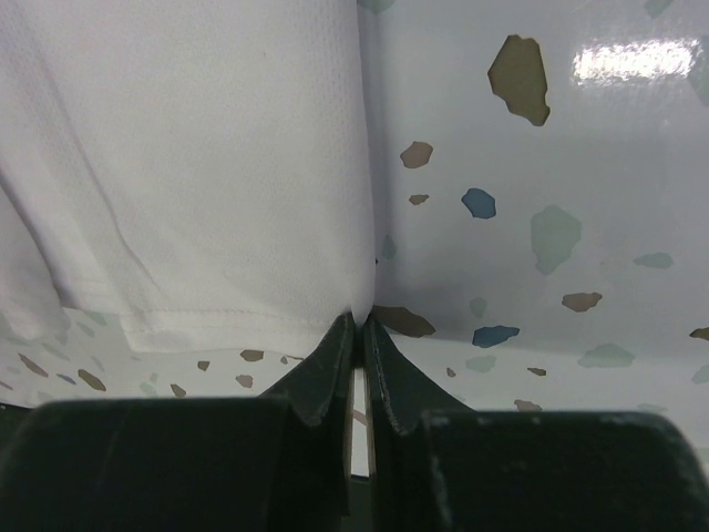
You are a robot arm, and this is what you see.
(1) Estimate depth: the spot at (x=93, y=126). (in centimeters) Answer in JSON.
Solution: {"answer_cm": 12.7}
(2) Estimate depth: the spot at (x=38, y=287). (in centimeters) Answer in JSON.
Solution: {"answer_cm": 17.2}
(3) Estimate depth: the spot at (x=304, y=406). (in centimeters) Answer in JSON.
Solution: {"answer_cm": 7.5}
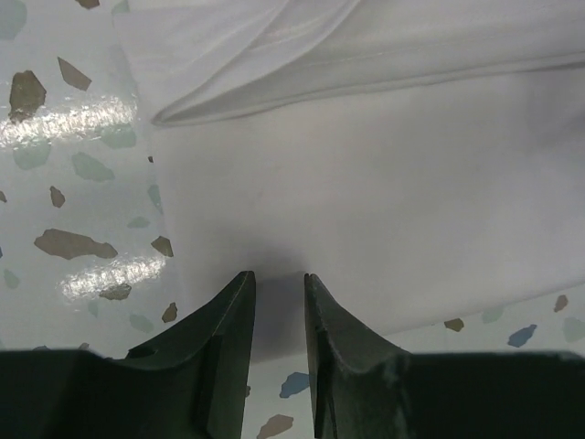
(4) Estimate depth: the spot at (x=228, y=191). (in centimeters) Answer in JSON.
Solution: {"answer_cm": 15.2}
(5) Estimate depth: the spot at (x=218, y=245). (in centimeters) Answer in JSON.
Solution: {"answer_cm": 15.8}
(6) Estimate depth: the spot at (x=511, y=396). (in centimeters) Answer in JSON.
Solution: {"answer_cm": 3.1}
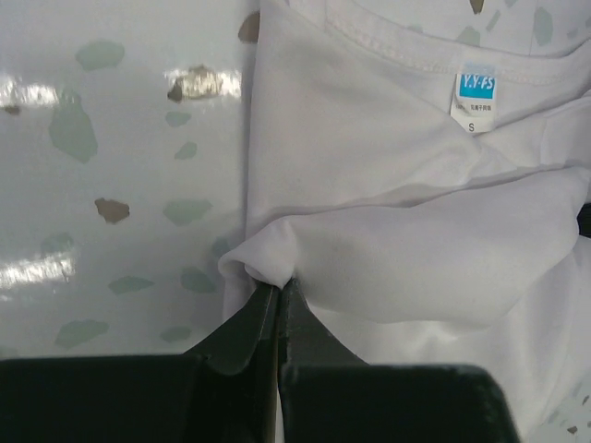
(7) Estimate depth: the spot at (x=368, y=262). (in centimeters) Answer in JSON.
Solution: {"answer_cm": 14.7}
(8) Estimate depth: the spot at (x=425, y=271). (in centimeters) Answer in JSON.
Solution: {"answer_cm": 15.3}
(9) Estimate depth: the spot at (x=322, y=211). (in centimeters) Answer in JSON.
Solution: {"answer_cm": 15.0}
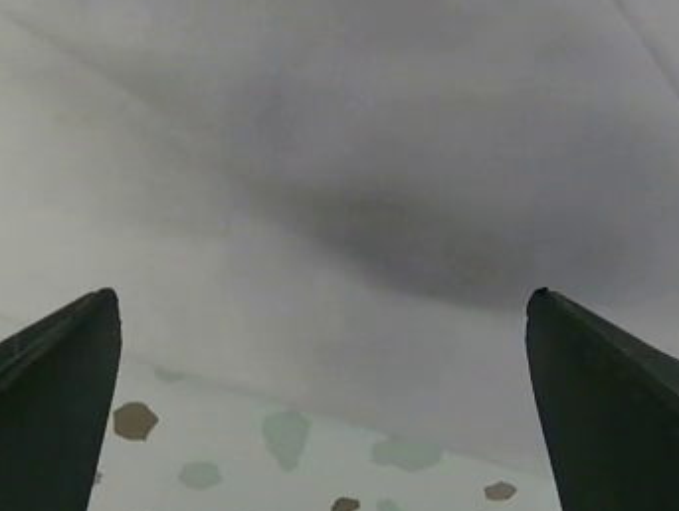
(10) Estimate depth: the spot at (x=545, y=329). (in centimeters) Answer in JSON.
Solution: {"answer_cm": 14.2}
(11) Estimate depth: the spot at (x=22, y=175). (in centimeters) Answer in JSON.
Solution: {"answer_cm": 18.7}
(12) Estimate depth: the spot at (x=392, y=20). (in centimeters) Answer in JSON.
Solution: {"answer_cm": 15.3}
